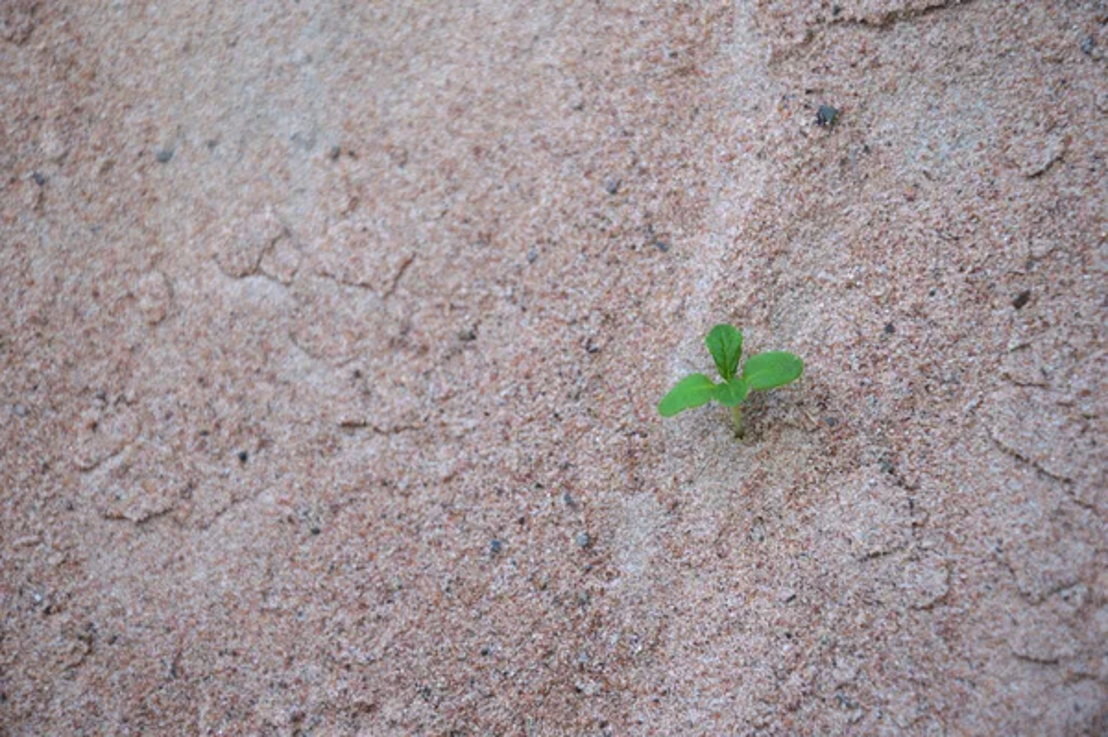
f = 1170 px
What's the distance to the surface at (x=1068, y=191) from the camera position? 31.7 cm.
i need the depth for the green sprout 31.8 cm.
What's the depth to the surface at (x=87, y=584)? 35.8 cm.
